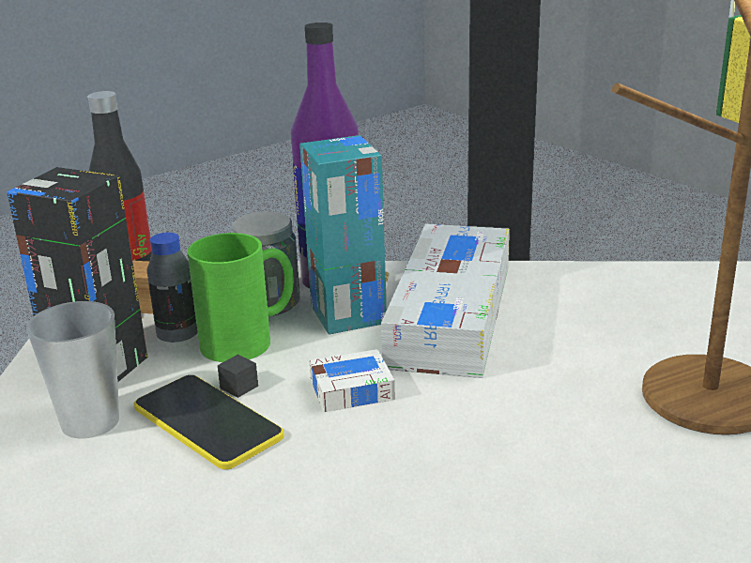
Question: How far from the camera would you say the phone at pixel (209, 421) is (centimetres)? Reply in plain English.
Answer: Close to 90.3 cm.

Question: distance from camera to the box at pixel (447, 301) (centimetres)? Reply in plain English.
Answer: Around 100.0 cm.

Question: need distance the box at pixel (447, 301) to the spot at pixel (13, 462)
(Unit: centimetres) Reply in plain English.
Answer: Somewhere around 43.8 cm.

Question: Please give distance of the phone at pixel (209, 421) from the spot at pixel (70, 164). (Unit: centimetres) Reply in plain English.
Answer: 317.4 cm or so.

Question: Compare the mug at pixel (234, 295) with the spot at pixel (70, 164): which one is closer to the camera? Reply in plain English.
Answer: The nearer one is the mug at pixel (234, 295).

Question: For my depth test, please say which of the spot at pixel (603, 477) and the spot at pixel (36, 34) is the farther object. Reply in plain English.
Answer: The spot at pixel (36, 34) is the farther one.

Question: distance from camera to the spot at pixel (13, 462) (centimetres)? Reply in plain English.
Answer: Approximately 87.0 cm.

